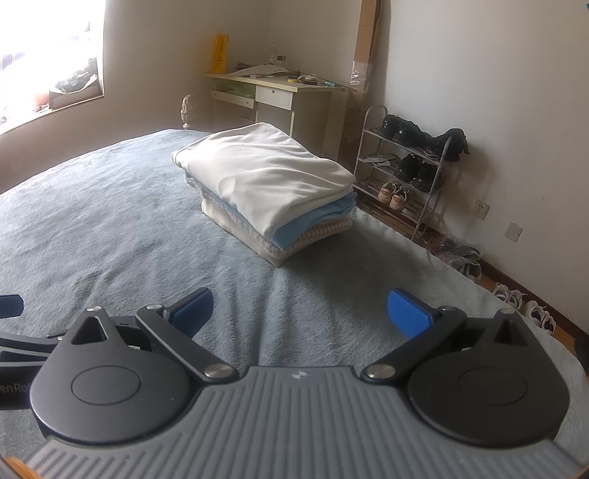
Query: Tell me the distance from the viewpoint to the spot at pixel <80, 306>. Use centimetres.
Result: 33.4 cm
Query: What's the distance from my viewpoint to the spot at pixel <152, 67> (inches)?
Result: 52.9 in
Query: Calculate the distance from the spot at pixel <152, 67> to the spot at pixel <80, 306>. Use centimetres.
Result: 166.0 cm
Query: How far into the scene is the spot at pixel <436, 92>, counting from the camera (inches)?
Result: 46.2 in
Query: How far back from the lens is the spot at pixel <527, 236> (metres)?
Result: 1.079 m
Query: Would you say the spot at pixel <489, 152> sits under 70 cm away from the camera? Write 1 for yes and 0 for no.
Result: 0
